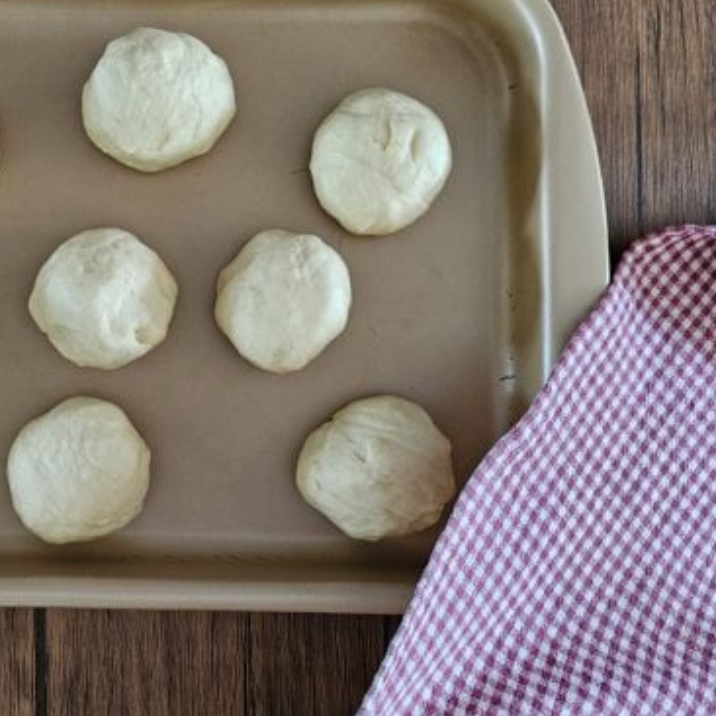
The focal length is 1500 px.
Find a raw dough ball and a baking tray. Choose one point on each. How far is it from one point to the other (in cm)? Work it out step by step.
Raw dough ball: at (157, 98), depth ~ 62.5 cm
Baking tray: at (198, 214), depth ~ 65.7 cm
Gap in the image plane ~ 5.0 cm
Depth gap = 65.7 - 62.5 = 3.2 cm
Total distance = sqrt(gap in the image plane**2 + depth gap**2) = sqrt(5.0**2 + 3.2**2) = 5.9 cm
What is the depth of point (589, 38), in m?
0.67
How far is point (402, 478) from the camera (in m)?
0.62
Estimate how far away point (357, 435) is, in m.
0.62
